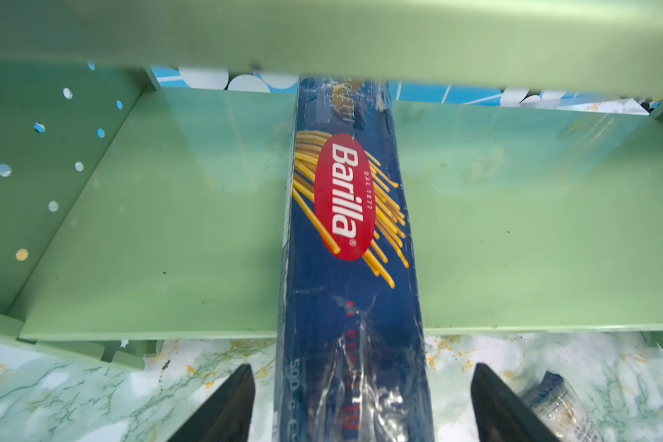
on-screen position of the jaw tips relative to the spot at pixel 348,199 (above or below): below
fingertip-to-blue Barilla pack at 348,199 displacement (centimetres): left by 0; up by 3; forward by 7
